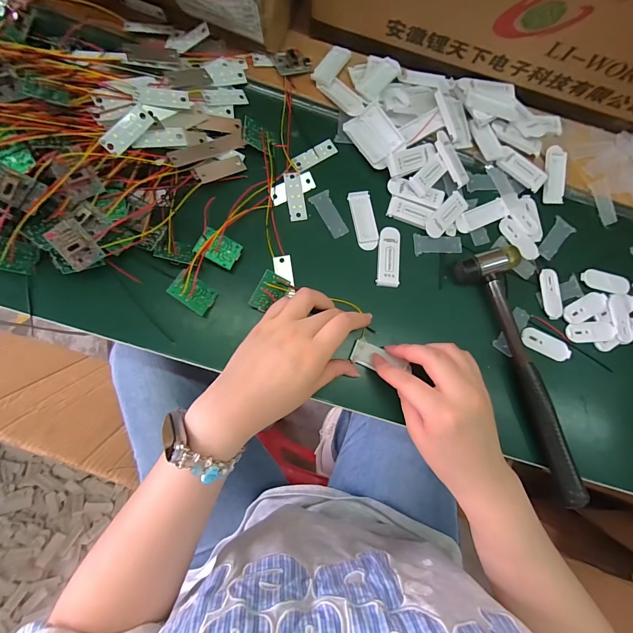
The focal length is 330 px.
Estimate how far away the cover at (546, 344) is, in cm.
32.4
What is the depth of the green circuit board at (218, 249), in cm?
29.6
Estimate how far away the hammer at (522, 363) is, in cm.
31.2
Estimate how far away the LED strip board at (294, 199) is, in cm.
32.3
